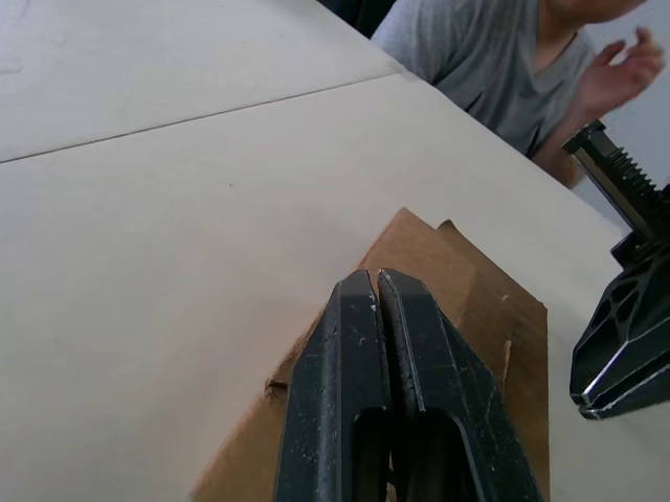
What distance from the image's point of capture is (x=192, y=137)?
8.95 inches

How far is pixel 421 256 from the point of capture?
0.462ft

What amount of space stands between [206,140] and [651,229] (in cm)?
21.3

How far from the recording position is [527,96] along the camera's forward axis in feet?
2.283

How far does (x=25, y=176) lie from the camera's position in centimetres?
16.1

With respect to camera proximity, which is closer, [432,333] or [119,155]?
[432,333]

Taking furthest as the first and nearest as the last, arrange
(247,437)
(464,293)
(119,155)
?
(119,155), (464,293), (247,437)

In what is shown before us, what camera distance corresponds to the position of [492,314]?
13.8cm

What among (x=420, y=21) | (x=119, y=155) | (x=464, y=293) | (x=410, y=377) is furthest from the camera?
(x=420, y=21)

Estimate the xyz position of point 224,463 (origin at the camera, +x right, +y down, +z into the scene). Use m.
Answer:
(-0.022, 0.043, 0.080)

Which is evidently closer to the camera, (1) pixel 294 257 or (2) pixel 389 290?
(2) pixel 389 290

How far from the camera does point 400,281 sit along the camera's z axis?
0.083m

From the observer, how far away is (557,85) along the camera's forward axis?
2.275ft

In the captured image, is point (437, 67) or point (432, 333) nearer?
point (432, 333)

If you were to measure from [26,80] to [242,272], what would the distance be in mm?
144

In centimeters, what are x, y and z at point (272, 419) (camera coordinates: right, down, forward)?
(-1.3, 3.6, 8.6)

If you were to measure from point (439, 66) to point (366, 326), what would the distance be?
2.214 ft

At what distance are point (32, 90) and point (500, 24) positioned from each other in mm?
644

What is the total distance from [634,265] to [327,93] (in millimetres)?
291

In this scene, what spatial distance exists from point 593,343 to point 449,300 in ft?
0.133

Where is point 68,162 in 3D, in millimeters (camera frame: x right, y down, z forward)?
(-116, -37, 176)

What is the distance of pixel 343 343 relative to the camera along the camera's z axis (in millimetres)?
66

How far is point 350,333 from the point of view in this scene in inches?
2.68
